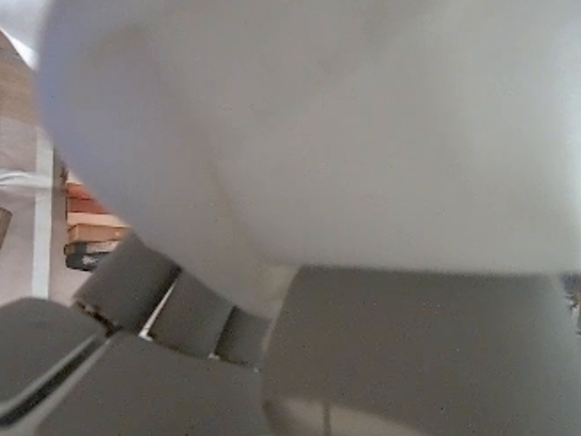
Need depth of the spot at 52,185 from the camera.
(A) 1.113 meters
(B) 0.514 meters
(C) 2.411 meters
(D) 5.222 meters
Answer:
(B) 0.514 meters
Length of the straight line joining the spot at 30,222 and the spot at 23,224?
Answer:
0.008 meters
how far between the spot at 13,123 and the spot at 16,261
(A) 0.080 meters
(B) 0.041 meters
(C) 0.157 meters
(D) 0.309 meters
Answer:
(C) 0.157 meters
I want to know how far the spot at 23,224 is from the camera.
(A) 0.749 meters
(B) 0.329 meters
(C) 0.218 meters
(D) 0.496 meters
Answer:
(D) 0.496 meters
